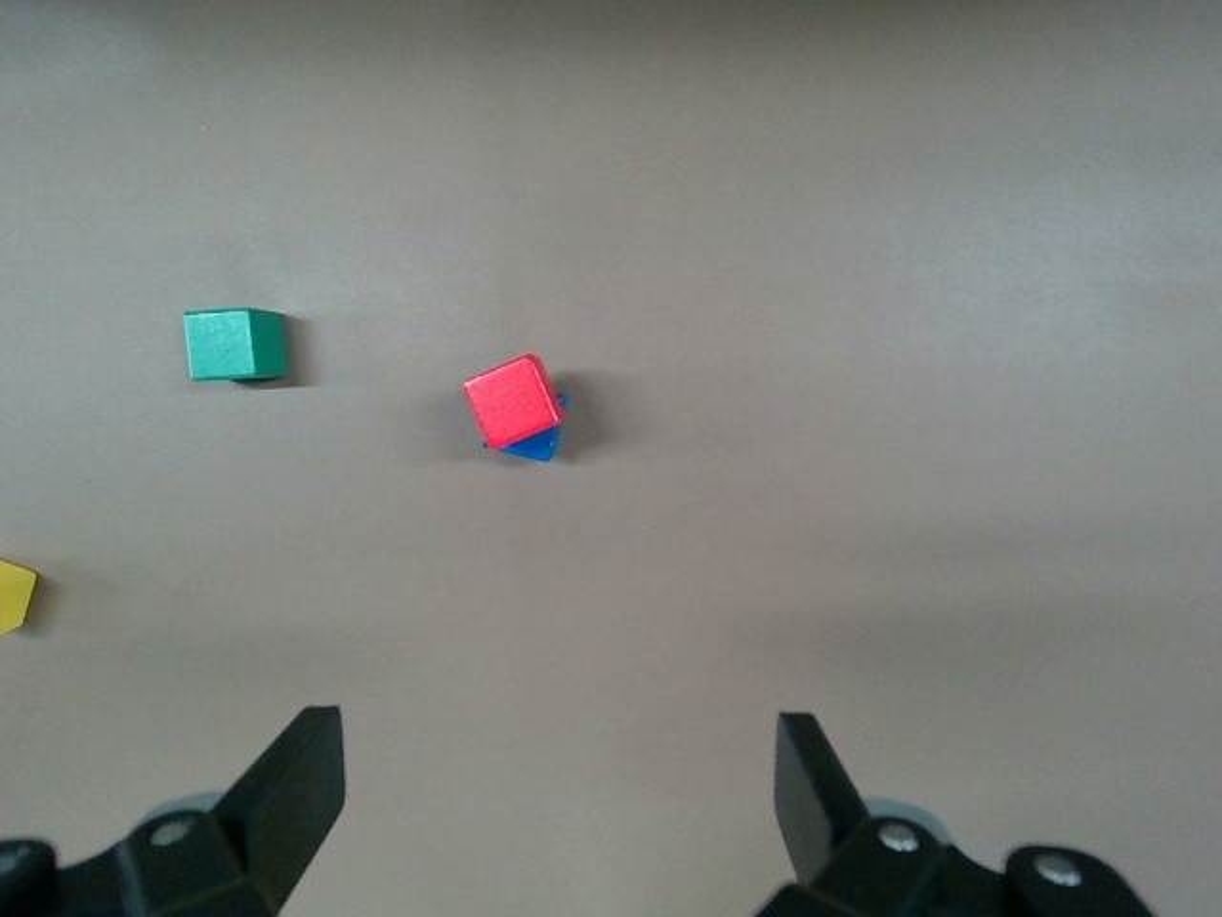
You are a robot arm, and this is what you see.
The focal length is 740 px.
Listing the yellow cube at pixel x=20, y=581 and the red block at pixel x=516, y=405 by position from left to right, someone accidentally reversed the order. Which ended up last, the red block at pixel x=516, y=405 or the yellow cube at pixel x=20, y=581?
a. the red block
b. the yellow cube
b

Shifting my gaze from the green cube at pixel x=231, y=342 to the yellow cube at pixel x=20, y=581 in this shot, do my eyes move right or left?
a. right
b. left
b

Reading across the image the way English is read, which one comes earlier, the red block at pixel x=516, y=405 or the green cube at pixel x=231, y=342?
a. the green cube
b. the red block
a

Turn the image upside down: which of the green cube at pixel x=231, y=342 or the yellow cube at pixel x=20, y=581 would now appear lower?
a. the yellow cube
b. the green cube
b

